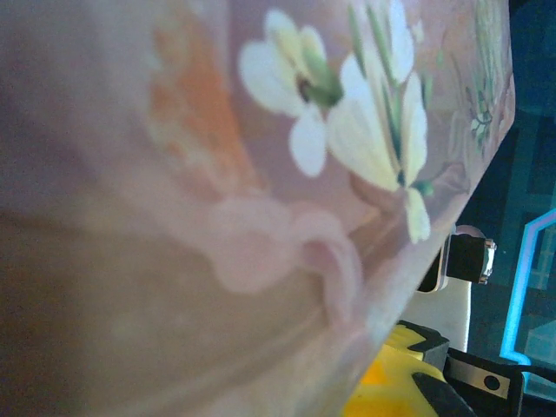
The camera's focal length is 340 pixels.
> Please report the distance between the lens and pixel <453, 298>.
17.9 centimetres
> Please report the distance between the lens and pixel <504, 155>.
53.9 centimetres
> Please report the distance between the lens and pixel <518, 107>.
51.7 centimetres
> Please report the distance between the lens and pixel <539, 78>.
49.6 centimetres
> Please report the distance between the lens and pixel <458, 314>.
17.9 centimetres
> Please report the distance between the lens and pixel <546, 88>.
49.5 centimetres
